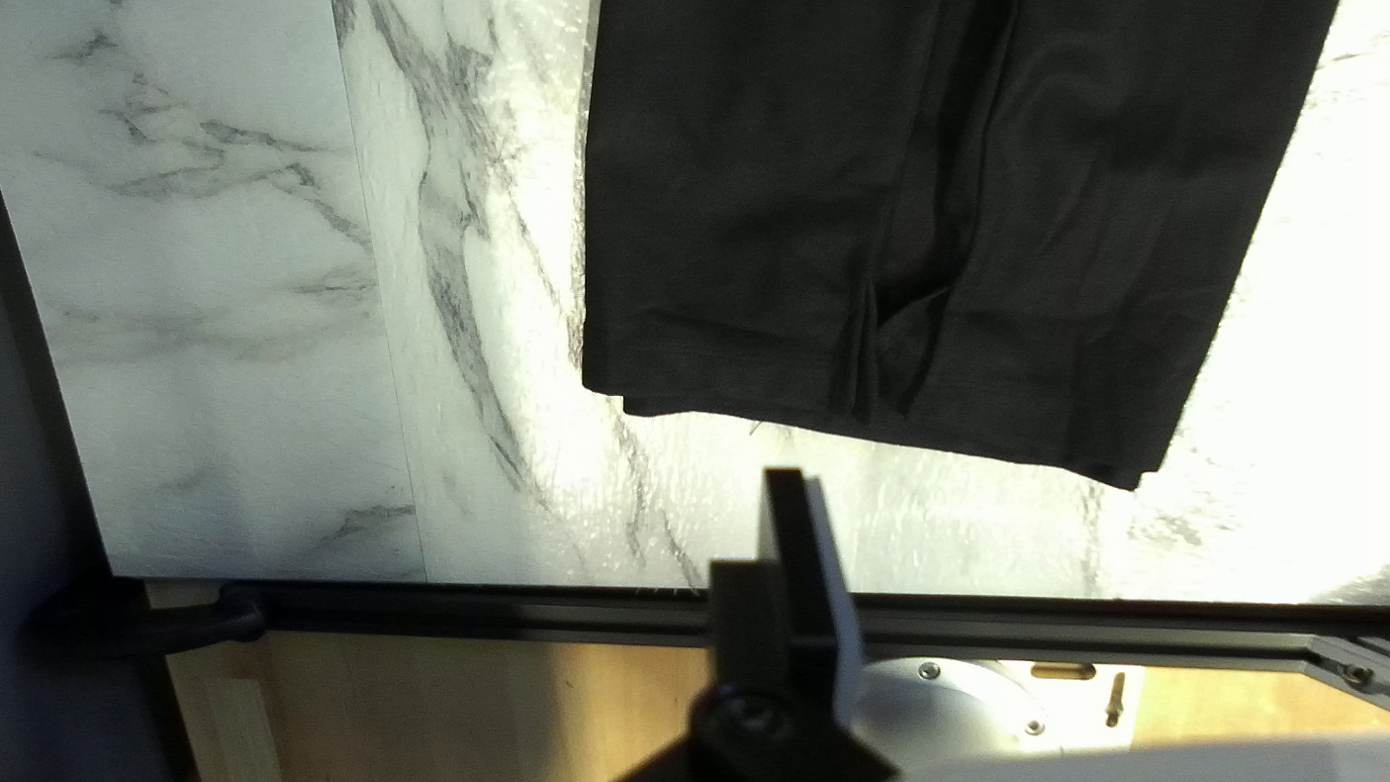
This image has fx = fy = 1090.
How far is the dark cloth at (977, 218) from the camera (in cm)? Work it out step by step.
True size ~ 23.7 cm
Edges: (585, 214), (1254, 222)
Size in pixels = sqrt((1254 - 585)**2 + (222 - 214)**2) = 669 px
Distance from the camera = focal length * true size / size in pixels = 1090 * 23.7 / 669 = 38.6 cm
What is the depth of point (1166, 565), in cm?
45.3
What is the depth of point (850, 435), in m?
0.439
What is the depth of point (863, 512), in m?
0.461
